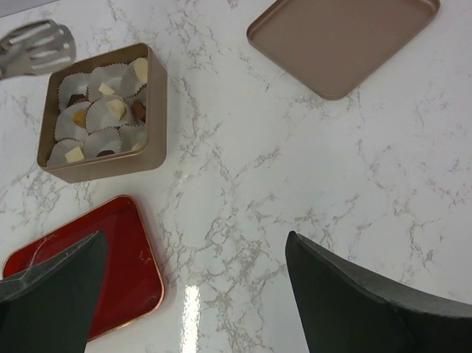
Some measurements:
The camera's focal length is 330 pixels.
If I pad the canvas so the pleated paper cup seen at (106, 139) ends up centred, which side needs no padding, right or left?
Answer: Right
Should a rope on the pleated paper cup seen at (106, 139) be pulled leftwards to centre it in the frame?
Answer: No
